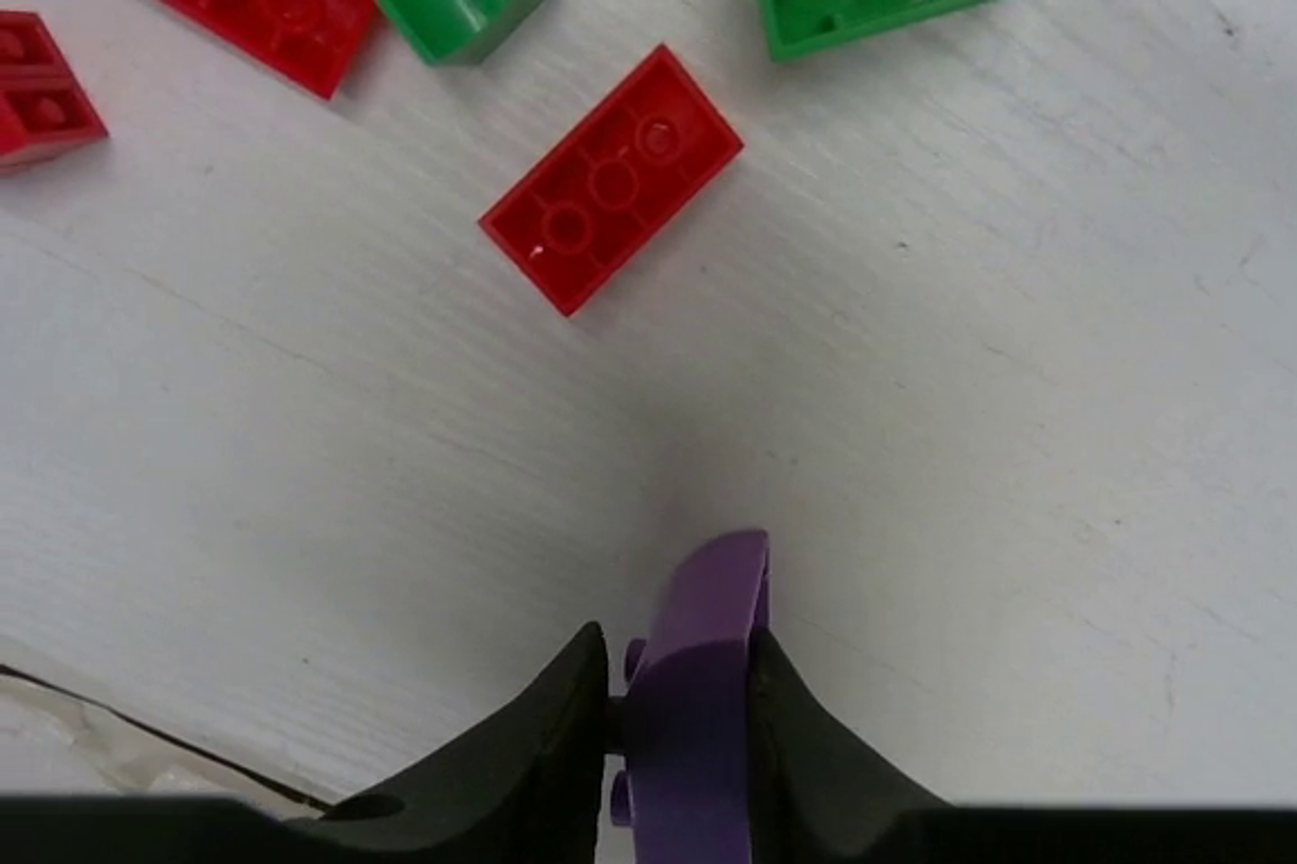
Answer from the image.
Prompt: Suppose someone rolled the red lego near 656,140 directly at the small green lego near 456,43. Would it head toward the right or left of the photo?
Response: Left.

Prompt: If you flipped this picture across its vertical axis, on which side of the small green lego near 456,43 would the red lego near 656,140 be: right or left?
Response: Left.

